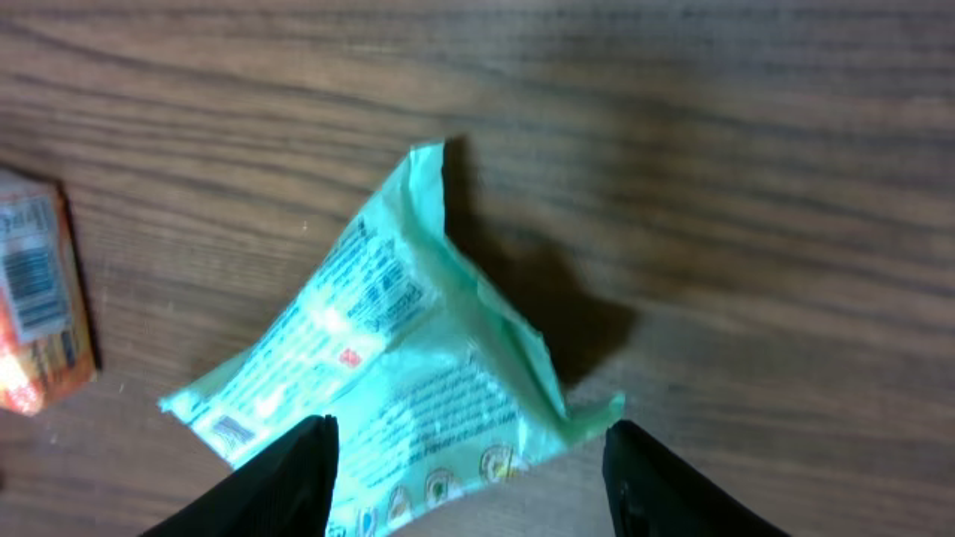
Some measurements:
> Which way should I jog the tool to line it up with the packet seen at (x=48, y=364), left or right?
Left
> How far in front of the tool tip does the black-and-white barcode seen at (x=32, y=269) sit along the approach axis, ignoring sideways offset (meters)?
0.061 meters
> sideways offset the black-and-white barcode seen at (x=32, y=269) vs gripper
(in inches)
Left: 5.3 inches
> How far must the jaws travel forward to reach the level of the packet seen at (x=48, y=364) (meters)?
0.057 meters
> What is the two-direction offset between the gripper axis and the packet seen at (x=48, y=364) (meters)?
Left: 0.140 meters and down: 0.023 meters
